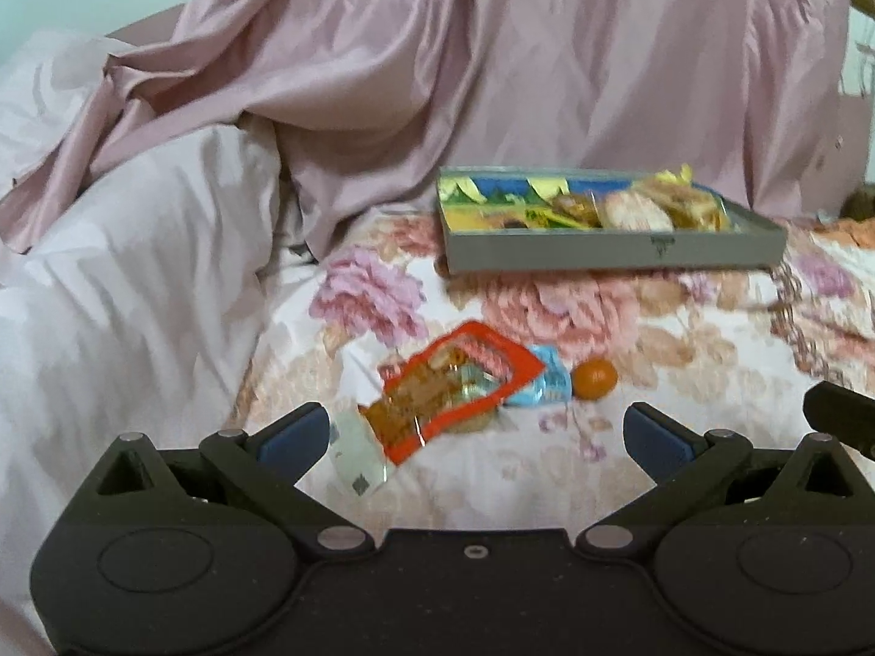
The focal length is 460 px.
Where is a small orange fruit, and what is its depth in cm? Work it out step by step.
Position in the image: (595, 379)
Edges: (586, 360), (601, 398)
Apparent span = sqrt((601 - 586)^2 + (398 - 360)^2) = 41 px
Physical span: about 3.2 cm
Depth = focal length * physical span / apparent span = 460 * 3.2 / 41 = 35.9 cm
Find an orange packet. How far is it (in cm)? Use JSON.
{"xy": [453, 389], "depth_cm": 30.3}
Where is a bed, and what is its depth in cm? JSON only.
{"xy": [684, 364], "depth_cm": 37.1}
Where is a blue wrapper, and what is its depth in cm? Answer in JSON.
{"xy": [542, 382], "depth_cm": 33.5}
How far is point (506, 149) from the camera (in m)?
0.654
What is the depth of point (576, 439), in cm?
30.7
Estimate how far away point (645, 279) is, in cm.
39.9
